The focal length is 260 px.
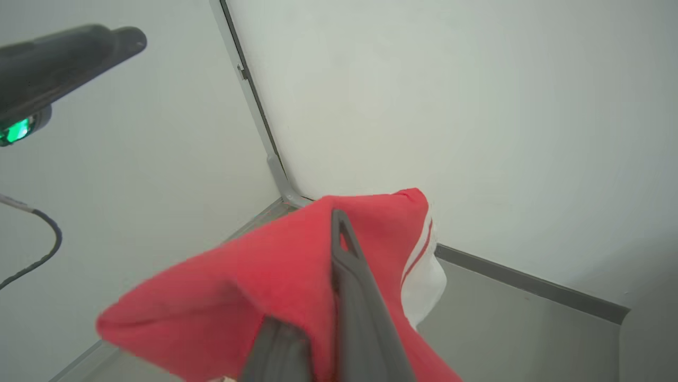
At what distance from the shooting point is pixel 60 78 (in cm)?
9.2

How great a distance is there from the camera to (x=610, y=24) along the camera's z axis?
0.272m

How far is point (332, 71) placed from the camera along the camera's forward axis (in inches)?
22.33

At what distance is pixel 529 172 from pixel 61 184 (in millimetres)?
883

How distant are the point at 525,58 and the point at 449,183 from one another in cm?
24.9

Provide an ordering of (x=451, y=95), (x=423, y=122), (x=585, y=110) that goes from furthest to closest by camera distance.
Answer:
(x=423, y=122), (x=451, y=95), (x=585, y=110)

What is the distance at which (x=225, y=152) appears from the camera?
0.753m

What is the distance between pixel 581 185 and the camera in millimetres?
388

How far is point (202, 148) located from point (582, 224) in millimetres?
849

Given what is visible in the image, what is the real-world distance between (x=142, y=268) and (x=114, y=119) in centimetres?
36.6

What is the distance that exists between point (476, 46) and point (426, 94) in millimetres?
107

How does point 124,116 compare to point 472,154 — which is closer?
point 472,154

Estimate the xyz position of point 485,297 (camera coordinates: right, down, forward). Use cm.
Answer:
(33.8, 19.5, 58.0)

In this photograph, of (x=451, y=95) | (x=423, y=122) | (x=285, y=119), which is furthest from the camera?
(x=285, y=119)

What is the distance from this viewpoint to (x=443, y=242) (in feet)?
2.133

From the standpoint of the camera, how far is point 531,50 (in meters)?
0.336

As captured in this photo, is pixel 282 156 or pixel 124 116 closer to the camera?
pixel 124 116

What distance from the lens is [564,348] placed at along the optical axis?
466mm

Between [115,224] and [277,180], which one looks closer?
[115,224]

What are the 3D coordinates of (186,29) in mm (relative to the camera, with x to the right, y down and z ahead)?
(-356, -431, 597)

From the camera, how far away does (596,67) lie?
0.303 m

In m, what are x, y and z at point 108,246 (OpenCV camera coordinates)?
(-0.535, 0.082, 0.592)

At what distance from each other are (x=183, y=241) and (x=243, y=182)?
0.242m
